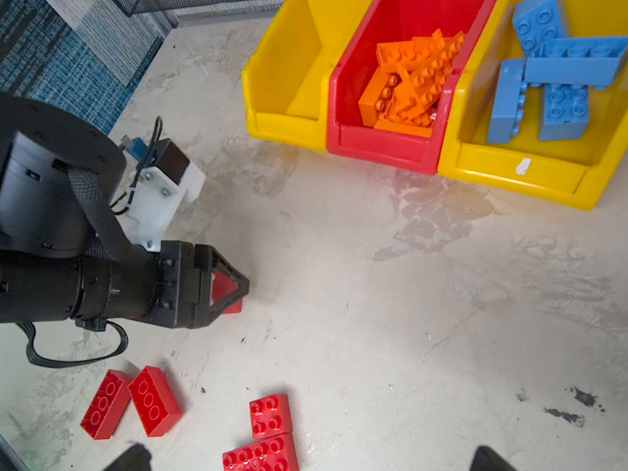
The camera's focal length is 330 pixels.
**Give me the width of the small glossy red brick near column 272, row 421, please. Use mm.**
36 mm

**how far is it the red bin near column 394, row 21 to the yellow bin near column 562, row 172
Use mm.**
243 mm

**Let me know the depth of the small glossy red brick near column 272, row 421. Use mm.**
289 mm

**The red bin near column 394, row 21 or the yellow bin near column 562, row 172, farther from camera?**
the red bin

